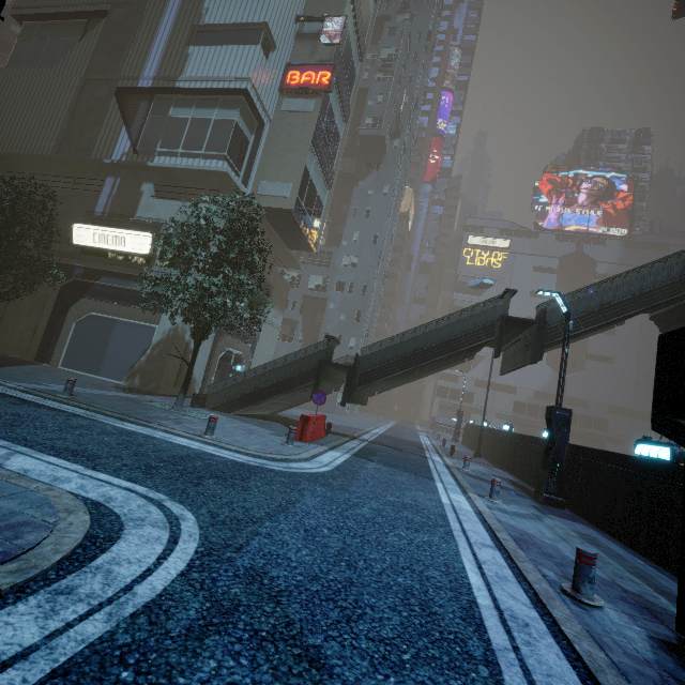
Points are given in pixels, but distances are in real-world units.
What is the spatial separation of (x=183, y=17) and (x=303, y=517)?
2946 centimetres

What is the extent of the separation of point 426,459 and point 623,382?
7619 centimetres

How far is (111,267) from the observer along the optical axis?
61.3 ft

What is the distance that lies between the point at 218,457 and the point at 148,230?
49.6 feet

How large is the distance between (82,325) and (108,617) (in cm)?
2027

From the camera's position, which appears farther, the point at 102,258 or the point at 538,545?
the point at 102,258

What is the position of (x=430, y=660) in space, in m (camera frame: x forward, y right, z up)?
(2.70, 0.70, -2.51)

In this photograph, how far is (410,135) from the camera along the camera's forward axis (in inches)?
1831

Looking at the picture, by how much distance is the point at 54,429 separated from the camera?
675 centimetres

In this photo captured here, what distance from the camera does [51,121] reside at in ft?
71.4

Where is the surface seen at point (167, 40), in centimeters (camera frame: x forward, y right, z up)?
(2117, -1082, 1869)

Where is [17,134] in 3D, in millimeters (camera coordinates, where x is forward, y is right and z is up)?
(22141, -20999, 13457)

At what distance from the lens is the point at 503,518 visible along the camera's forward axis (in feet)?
25.3

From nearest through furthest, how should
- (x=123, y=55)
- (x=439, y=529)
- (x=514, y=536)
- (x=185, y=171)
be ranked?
1. (x=439, y=529)
2. (x=514, y=536)
3. (x=185, y=171)
4. (x=123, y=55)

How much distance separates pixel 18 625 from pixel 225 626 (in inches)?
50.9

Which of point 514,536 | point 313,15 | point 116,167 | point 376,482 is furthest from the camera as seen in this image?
point 313,15

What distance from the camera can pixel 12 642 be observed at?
2.06 metres

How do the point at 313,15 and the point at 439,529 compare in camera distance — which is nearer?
the point at 439,529

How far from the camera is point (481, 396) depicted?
2913 inches

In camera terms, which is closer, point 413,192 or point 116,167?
point 116,167

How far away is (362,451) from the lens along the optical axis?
520 inches

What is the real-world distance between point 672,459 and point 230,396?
14.4m

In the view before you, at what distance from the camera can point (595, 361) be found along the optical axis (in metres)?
71.2
